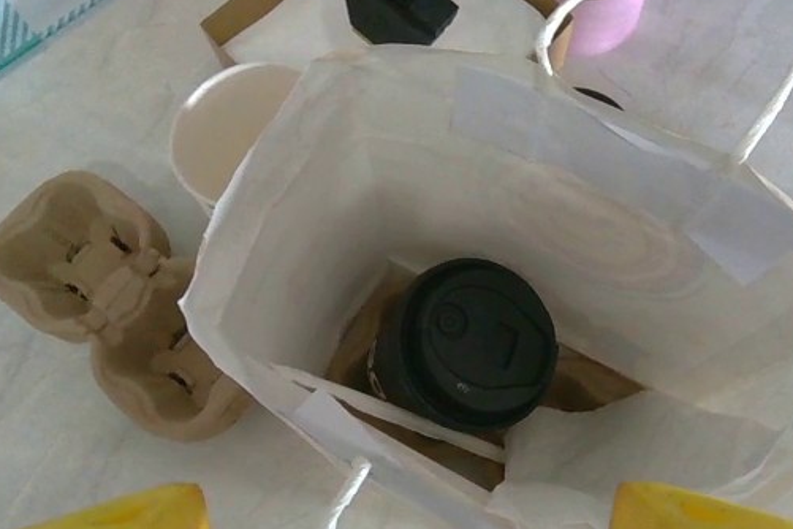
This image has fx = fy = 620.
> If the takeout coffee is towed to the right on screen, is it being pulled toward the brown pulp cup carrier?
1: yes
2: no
2
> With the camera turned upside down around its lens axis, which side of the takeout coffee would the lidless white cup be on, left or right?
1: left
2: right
2
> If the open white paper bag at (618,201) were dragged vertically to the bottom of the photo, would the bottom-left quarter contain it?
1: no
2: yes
1
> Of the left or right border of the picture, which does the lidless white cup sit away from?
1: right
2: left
1
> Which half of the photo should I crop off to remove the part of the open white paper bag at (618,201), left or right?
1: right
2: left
1
